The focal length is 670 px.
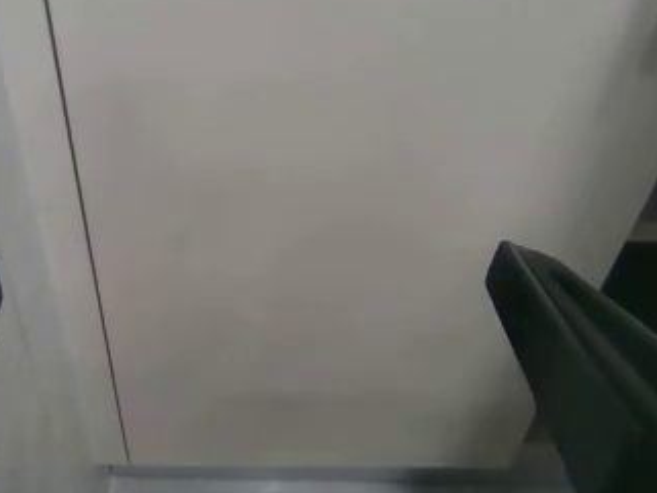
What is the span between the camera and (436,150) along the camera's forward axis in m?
0.452

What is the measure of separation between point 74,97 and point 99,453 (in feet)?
1.328

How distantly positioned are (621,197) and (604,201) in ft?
0.035

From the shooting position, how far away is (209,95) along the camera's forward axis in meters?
0.398

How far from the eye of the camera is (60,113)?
0.386 metres

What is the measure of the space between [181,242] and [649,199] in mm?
330

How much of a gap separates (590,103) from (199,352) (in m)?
0.332

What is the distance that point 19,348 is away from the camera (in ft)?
1.296

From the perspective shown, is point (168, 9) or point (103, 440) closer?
point (168, 9)

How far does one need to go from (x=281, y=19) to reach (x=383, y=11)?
0.184ft

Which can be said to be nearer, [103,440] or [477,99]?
[477,99]

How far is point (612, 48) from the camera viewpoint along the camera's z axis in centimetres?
42.6

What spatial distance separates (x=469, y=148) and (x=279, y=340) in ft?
0.700

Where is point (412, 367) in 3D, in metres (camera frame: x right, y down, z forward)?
(0.070, 0.106, 0.598)

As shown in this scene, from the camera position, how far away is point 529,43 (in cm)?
41.3

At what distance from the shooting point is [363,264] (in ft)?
1.669

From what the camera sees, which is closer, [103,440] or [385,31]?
[385,31]

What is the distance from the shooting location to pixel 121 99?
0.388m

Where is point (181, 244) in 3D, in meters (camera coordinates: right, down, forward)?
(-0.106, -0.002, 0.468)

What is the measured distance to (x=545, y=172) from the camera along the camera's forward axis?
47.7 centimetres

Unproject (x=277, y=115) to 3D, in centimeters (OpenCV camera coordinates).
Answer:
(-3.3, -8.0, 41.5)
